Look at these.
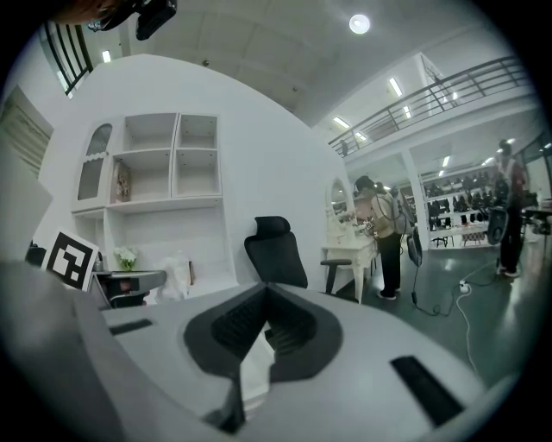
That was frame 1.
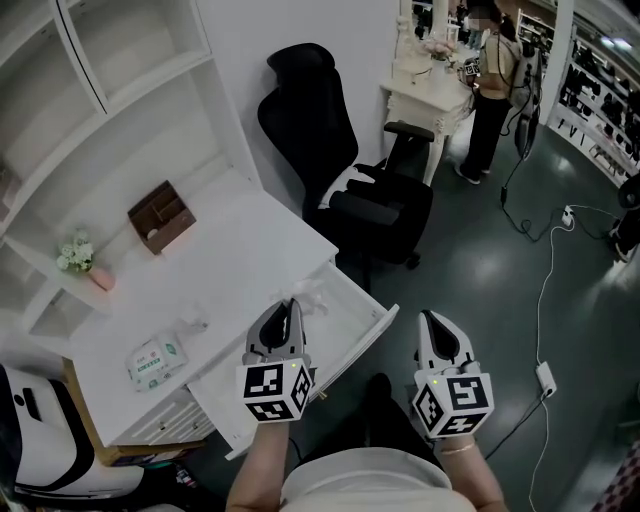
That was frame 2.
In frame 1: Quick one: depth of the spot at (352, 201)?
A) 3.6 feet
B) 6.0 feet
B
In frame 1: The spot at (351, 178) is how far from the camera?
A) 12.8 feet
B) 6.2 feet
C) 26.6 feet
A
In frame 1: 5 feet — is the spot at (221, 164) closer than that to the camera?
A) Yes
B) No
A
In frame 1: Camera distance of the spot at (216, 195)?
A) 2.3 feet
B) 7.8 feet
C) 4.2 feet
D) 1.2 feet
A
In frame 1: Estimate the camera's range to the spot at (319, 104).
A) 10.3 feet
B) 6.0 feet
A
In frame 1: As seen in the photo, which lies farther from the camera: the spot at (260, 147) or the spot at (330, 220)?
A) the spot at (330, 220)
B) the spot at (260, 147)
A
